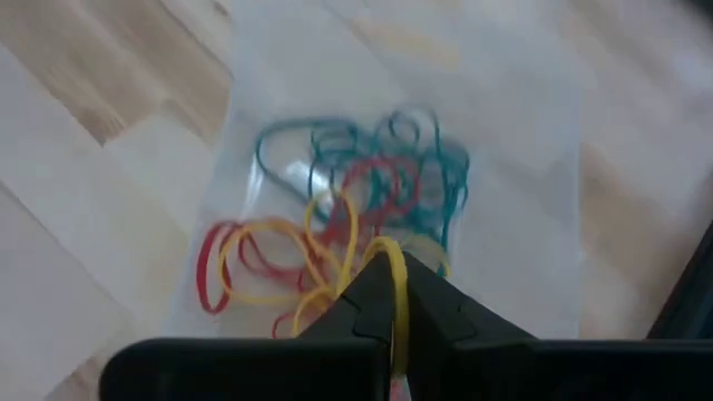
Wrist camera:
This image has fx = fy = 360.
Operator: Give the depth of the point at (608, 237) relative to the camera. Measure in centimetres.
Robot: 22.7 centimetres
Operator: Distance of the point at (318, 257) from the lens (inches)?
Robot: 7.5 inches
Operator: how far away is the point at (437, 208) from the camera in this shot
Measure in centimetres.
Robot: 21.1 centimetres
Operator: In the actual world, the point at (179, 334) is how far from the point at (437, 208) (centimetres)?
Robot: 14.9 centimetres
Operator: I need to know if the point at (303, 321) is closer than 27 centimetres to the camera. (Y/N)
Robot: Y
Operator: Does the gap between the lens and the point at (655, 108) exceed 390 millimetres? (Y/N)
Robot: N
